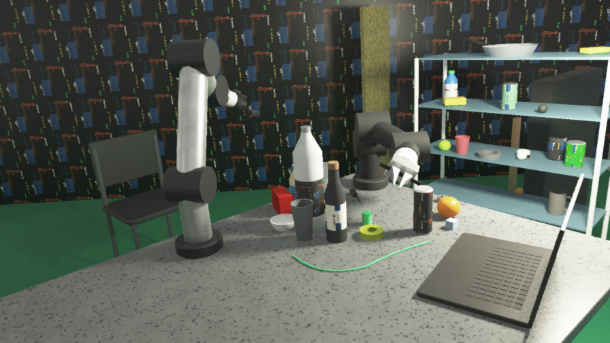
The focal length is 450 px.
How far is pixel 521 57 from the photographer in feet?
6.40

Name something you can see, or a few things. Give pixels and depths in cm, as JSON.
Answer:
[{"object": "bottle", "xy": [310, 174], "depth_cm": 131.7}, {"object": "block", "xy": [282, 200], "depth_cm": 146.1}, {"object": "can", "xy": [423, 209], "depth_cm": 126.0}, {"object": "cube", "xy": [451, 223], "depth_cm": 129.8}]

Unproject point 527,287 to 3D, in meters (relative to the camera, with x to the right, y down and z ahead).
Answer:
(0.486, 0.254, 0.980)

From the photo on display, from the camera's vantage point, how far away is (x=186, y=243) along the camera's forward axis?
125.3 cm

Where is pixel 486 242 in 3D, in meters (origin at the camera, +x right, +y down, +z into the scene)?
(0.481, 0.189, 1.190)

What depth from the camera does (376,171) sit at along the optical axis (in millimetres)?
1665

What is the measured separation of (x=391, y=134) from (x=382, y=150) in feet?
0.58

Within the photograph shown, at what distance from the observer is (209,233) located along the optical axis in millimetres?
1271

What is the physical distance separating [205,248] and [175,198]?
16.1 centimetres

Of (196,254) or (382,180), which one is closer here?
(196,254)

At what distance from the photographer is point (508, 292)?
0.97m

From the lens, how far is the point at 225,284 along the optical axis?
1.10 m

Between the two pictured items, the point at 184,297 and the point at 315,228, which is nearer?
the point at 184,297

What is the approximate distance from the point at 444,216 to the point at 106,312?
37.94 inches

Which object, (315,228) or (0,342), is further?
(315,228)

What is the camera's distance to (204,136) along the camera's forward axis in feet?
4.05

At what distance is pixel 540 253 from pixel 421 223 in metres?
0.30

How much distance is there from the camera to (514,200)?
2.30m
